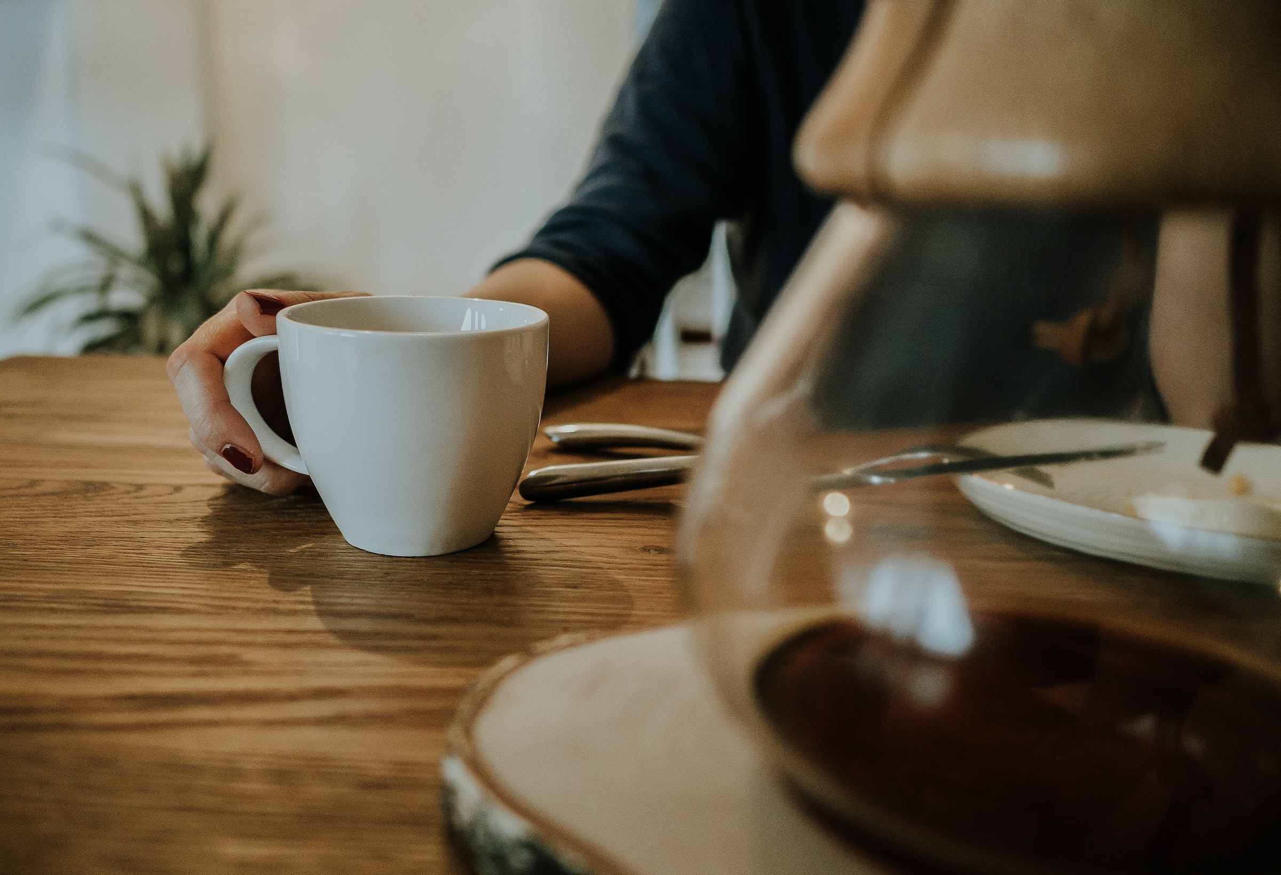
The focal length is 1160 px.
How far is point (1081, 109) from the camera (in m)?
0.20
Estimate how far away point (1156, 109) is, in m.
0.20
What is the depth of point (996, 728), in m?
0.23
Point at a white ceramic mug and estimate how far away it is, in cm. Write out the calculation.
Location: (404, 412)
Edges: (224, 377), (532, 438)
Size in the image = sqrt((532 - 224)**2 + (438 - 377)**2) = 314 px
Physical size ~ 9.3 cm
Depth = focal length * physical size / size in the image = 1160 * 9.3 / 314 = 34.4 cm
